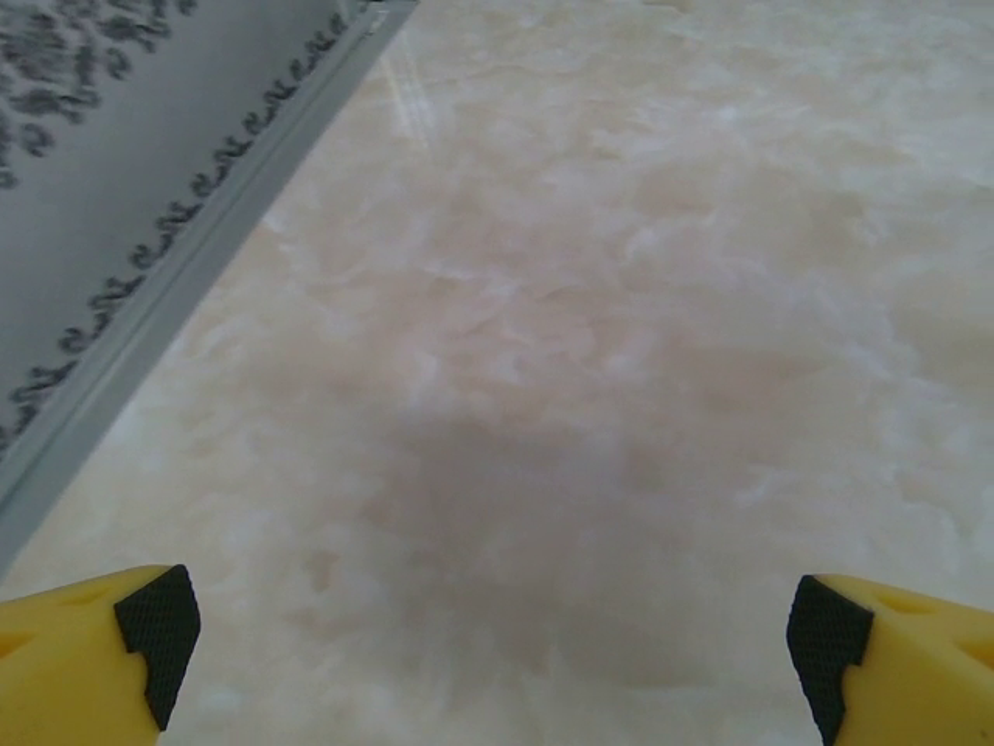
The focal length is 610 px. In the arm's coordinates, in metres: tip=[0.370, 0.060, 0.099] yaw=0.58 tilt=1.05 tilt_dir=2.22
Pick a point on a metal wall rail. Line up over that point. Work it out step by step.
Metal wall rail: pixel (187, 264)
Where the gripper would land: (529, 680)
Error right in the image ≈ -0.159 m
Error up in the image ≈ 0.183 m
Image right, in the arm's axes = (cos(yaw), sin(yaw)) = (cos(0.58), sin(0.58)) = (0.836, 0.548)
Image up, in the arm's axes = (-sin(yaw), cos(yaw)) = (-0.548, 0.836)
Move = error right · image right + error up · image up = -0.159 · (0.836, 0.548) + 0.183 · (-0.548, 0.836) = (-0.233, 0.066) m
Target = tip + move = (0.370, 0.060) + (-0.233, 0.066) = (0.137, 0.126) m
Length of the move = √((-0.233)² + 0.066²) = 0.242 m
Lined up to begin with (within 0.02 m)? 0.242 ≥ 0.02, so no
